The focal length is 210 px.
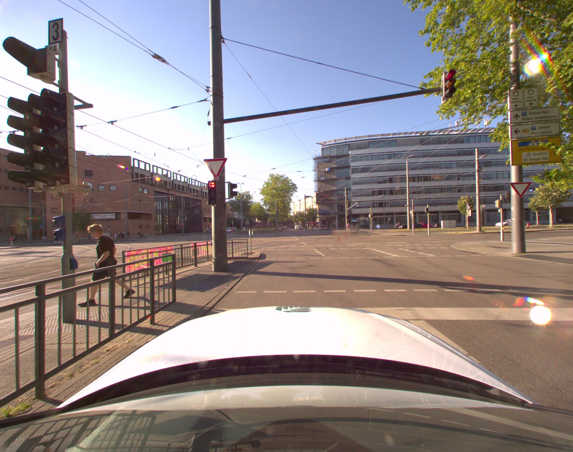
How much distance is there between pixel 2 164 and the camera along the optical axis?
4897 centimetres

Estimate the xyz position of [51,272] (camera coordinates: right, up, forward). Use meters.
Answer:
(-9.68, -1.93, 8.69)

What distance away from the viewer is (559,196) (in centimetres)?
2584

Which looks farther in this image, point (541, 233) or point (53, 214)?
point (53, 214)

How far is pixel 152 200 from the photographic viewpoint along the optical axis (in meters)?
60.5

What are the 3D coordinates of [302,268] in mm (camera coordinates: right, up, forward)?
(410, -1557, 7636)

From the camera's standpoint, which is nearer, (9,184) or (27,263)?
(27,263)

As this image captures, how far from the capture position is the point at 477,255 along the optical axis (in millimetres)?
9962

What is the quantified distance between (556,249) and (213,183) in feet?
52.8

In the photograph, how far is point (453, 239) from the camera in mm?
19196

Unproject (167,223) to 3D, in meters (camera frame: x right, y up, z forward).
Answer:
(-36.77, 0.53, 64.11)

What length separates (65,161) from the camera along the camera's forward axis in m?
3.15

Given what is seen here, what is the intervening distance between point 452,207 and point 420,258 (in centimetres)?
6101

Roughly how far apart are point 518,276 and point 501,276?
1.76 feet

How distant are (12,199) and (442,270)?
8320 centimetres

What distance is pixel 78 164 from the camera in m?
3.23

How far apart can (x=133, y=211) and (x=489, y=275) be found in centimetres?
6618

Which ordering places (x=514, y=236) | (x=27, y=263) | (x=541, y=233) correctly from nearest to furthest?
(x=27, y=263) → (x=514, y=236) → (x=541, y=233)

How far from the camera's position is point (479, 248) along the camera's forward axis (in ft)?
41.1

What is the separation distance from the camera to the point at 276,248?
15137 mm

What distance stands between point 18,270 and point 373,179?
204 feet

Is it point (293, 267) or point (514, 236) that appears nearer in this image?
point (293, 267)

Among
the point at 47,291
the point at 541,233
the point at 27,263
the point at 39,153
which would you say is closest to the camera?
the point at 39,153
